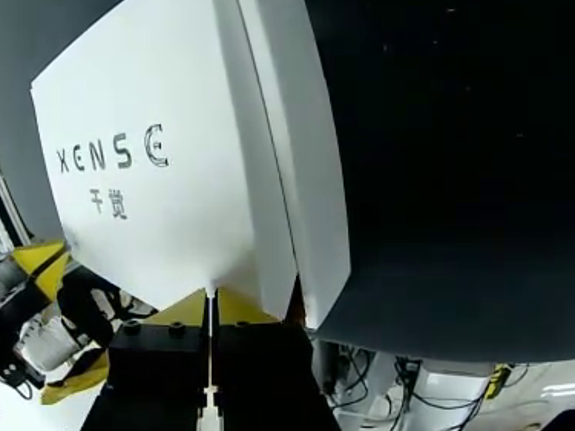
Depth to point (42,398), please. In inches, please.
63.1 inches.
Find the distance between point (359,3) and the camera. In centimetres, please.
9.6 centimetres.
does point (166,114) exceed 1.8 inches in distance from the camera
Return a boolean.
True
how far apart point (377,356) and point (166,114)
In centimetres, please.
109.0 centimetres.
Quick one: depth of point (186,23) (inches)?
2.9 inches.
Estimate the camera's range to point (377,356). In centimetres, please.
98.9 centimetres.
